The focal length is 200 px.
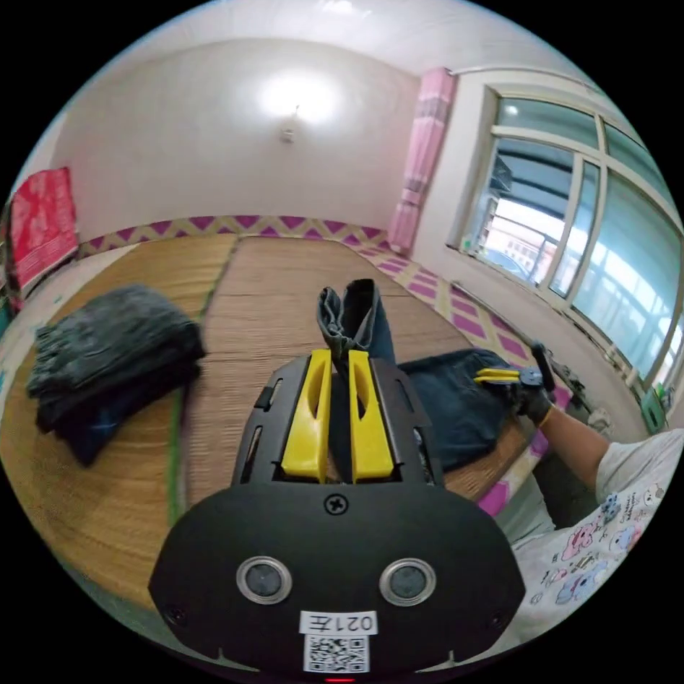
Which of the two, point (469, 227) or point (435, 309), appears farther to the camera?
point (469, 227)

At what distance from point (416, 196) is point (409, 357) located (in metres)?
1.801

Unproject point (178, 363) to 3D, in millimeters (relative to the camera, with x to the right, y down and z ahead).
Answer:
(-365, 45, 363)

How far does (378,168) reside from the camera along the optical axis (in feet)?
5.140

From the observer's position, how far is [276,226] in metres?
1.736

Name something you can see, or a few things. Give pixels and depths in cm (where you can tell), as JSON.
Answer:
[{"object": "woven mat", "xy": [261, 299], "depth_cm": 76.7}, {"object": "dark blue jeans", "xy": [355, 313]}]

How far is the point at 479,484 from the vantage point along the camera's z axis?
32.9 centimetres

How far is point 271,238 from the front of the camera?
1.640 metres

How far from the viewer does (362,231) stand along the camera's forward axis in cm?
200.5

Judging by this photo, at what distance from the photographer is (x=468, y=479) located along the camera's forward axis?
0.338 meters

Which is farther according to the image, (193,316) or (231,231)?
(231,231)

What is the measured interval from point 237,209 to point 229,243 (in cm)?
50.0

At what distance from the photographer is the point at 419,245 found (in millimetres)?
1824

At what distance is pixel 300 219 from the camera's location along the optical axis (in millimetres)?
1771

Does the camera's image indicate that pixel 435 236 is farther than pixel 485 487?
Yes

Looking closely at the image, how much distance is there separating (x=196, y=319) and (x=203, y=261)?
2.289 ft

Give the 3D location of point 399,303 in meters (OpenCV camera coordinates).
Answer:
(0.281, -0.188, 0.958)

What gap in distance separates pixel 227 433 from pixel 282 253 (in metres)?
1.278
